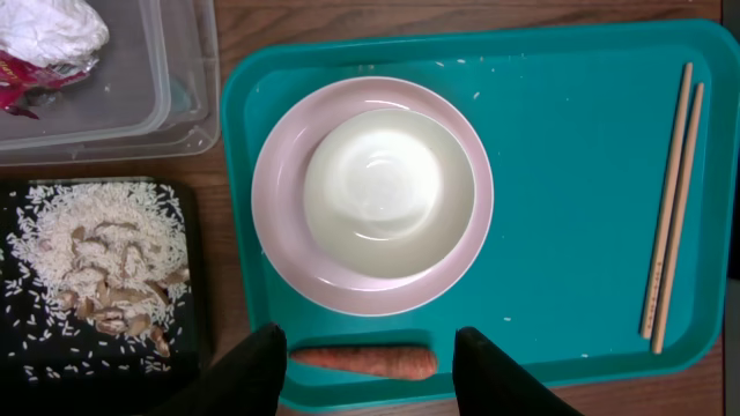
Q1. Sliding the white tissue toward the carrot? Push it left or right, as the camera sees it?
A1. Right.

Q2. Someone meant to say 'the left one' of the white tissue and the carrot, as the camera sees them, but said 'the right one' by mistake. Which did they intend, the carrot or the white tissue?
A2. The white tissue.

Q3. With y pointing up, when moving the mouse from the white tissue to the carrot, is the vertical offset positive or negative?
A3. Negative.

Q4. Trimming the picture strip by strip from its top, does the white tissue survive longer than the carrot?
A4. No.

